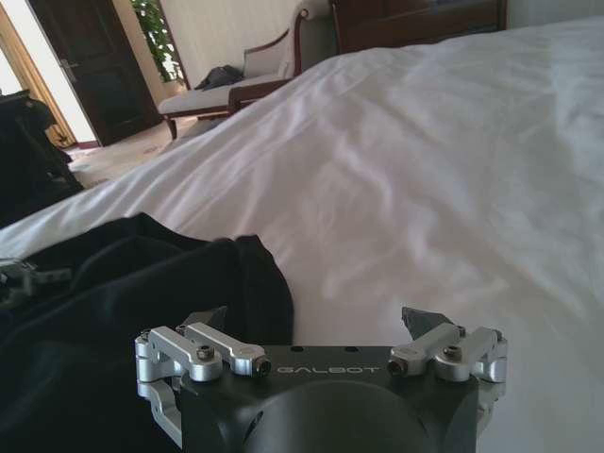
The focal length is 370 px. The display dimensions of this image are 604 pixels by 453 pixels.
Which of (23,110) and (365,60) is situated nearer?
(365,60)

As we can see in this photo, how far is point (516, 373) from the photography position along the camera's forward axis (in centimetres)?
20.2

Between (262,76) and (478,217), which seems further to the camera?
(262,76)

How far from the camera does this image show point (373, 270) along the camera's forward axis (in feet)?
1.002

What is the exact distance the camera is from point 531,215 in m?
0.318

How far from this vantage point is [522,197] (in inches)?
13.42

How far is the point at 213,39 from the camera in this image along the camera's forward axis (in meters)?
3.784

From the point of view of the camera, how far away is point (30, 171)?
9.102ft

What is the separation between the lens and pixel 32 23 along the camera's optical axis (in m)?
3.691

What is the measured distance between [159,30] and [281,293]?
207.17 inches

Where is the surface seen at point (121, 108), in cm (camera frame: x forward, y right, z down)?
(443.7, -213.3, -146.8)

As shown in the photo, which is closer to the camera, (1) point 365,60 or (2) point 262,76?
(1) point 365,60

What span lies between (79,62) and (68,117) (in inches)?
25.08

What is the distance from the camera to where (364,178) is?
1.441ft

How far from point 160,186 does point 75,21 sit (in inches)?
179.51

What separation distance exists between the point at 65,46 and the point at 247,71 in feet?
6.593

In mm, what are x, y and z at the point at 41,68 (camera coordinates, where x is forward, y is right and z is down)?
(3966, -2771, -1746)

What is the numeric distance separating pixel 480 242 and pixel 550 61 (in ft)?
1.918

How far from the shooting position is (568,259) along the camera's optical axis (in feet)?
0.877

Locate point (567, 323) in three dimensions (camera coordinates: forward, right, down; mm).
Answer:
(222, 164, 57)

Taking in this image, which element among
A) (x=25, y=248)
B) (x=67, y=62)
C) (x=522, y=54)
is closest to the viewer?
(x=25, y=248)

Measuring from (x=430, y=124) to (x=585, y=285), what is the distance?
0.350 metres

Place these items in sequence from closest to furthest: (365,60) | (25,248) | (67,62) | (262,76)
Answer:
(25,248)
(365,60)
(262,76)
(67,62)
